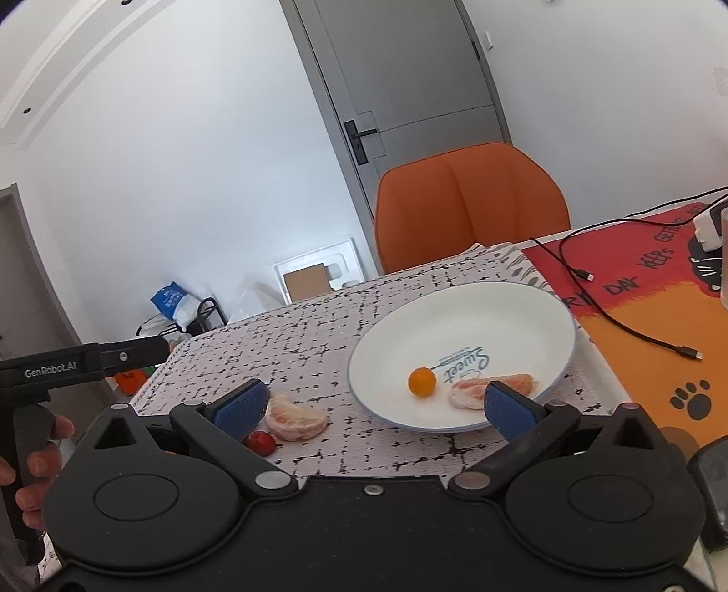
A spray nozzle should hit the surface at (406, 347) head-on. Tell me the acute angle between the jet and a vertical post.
30°.

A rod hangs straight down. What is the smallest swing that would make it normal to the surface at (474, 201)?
73°.

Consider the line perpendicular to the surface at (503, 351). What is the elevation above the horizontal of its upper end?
82°.

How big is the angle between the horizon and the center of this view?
23°.

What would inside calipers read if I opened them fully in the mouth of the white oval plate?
193 mm.

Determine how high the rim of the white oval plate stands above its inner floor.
34 mm.

